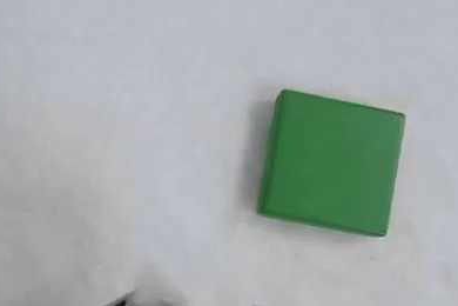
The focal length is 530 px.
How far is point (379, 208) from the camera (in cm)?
14.3
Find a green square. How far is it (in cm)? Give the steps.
Location: (334, 163)
Edges: (267, 151), (396, 175)
Apparent size = √((396 − 267)² + (175 − 151)²) = 131 px
Real size ≈ 3.5 cm
Distance = focal length × real size ÷ apparent size = 530 × 3.5 ÷ 131 = 14.2 cm
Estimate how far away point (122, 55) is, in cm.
15.6
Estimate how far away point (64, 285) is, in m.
0.150
